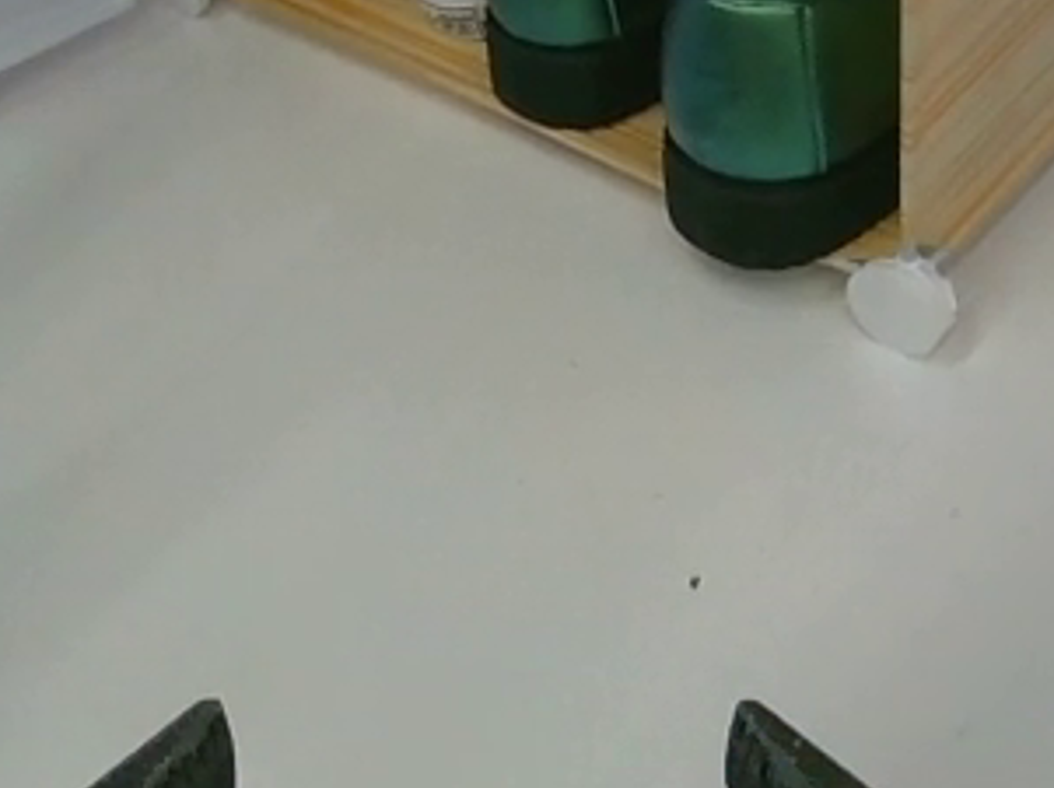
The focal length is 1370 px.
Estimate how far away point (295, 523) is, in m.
0.48
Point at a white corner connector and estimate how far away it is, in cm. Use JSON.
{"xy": [894, 299], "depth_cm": 44.6}
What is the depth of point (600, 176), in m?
0.54
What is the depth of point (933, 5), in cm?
36.5
